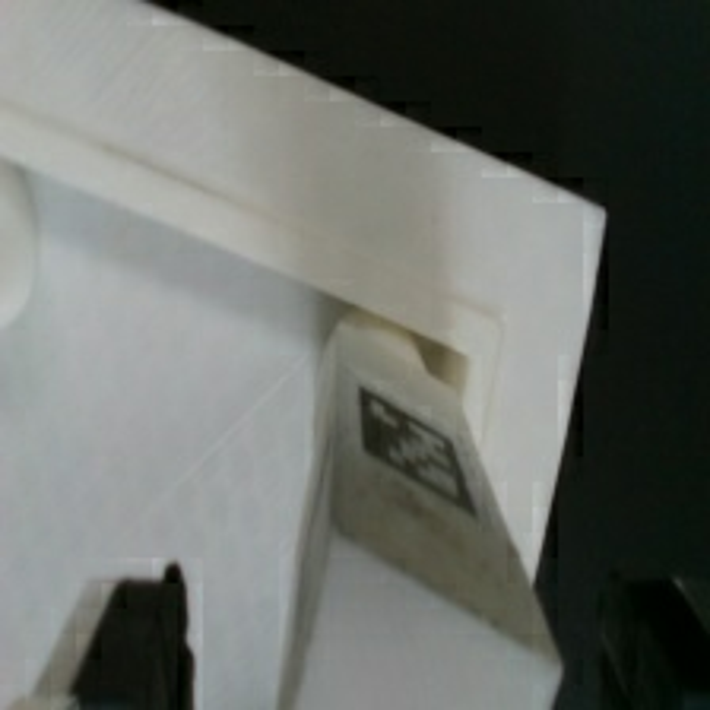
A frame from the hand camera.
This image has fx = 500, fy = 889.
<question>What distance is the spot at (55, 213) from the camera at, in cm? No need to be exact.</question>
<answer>14</answer>
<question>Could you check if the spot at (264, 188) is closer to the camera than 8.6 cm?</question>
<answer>no</answer>
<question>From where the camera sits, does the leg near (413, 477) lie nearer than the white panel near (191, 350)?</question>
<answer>yes</answer>
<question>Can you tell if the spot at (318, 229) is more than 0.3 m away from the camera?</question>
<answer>no</answer>
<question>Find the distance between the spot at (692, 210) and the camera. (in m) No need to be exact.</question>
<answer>0.15</answer>
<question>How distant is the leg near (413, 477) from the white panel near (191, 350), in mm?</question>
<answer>87</answer>
